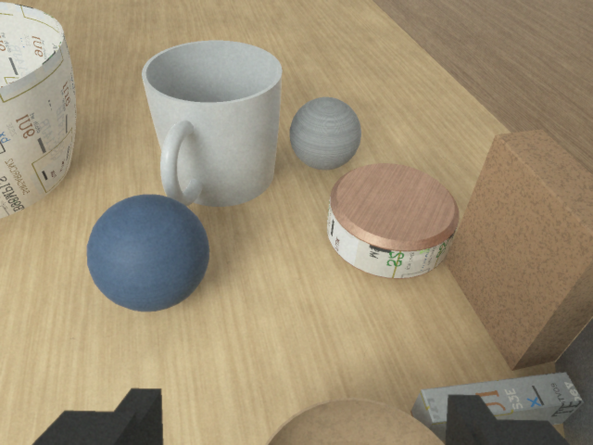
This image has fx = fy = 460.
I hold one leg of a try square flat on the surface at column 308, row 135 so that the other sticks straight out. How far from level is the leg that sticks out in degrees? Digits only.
25

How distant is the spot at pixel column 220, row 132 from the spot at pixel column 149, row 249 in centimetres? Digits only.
9.7

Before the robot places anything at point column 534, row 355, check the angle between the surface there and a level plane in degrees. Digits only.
90

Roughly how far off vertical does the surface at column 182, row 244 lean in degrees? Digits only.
40

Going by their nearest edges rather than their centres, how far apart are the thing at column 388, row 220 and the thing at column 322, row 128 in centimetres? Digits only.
2.2

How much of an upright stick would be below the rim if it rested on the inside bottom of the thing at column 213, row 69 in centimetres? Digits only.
8.1

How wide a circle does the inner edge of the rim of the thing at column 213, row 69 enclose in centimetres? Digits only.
8.8

